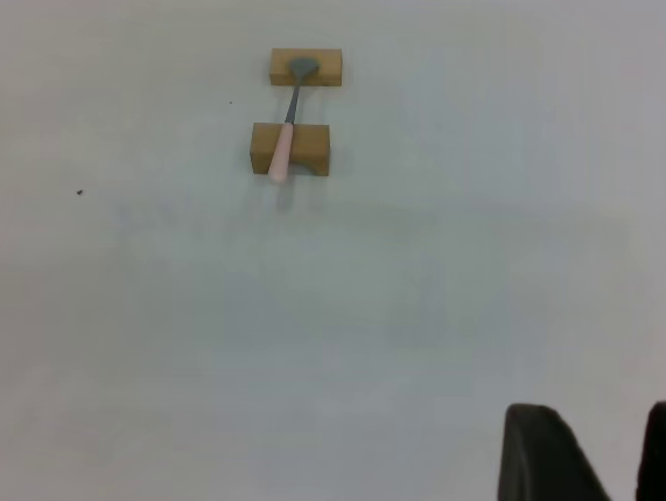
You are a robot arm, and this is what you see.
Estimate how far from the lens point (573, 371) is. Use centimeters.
Approx. 50.5 centimeters.
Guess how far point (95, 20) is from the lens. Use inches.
Approx. 27.1 inches.
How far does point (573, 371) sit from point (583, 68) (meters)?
Approx. 0.298 meters.
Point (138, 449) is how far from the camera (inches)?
Approx. 18.7 inches.
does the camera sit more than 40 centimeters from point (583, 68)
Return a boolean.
True
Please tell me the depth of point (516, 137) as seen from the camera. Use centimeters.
Approx. 61.4 centimeters.
